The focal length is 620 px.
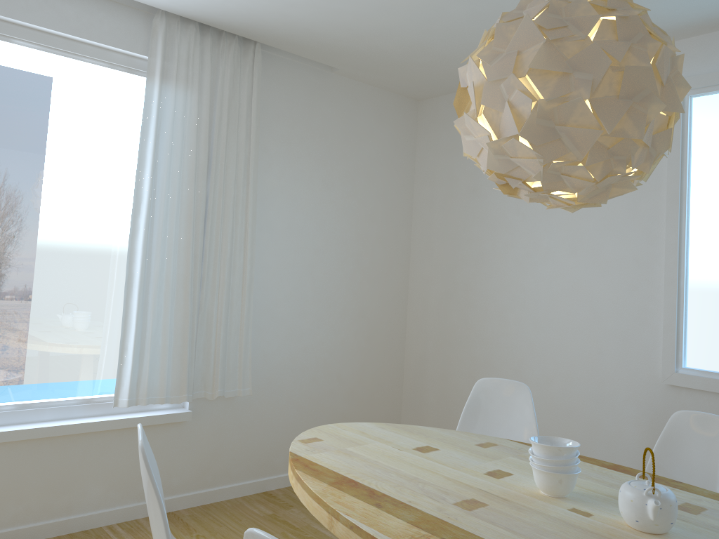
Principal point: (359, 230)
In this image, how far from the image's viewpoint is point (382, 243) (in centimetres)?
448

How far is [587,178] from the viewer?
64.9 inches

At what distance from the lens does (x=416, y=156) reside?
4714mm

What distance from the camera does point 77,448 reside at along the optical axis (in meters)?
3.10

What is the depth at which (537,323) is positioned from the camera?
149 inches

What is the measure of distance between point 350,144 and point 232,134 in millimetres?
952

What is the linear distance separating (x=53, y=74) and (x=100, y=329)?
1330 mm

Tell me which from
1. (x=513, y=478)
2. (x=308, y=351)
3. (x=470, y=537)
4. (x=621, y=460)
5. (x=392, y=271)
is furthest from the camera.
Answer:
(x=392, y=271)

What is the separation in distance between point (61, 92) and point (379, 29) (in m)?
1.69

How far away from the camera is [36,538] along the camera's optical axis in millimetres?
2966

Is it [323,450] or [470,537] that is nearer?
[470,537]

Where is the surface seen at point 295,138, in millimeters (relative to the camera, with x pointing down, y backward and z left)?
(-589, -3991, 413)

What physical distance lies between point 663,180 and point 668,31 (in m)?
0.76

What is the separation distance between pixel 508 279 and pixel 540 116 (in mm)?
2536

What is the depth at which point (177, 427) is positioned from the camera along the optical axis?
3.44 meters

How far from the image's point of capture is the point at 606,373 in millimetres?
3439

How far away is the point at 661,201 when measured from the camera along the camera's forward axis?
3.30 metres

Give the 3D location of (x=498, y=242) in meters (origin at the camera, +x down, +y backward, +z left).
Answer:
(0.08, -4.07, -0.91)

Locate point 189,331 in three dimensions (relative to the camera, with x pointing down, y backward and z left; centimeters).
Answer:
(55, -336, 92)

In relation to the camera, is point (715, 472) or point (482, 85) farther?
point (715, 472)

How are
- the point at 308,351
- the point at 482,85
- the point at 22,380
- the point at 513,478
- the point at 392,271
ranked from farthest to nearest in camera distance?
the point at 392,271 → the point at 308,351 → the point at 22,380 → the point at 513,478 → the point at 482,85

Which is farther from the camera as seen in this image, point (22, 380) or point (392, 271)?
point (392, 271)

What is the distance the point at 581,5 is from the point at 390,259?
305cm
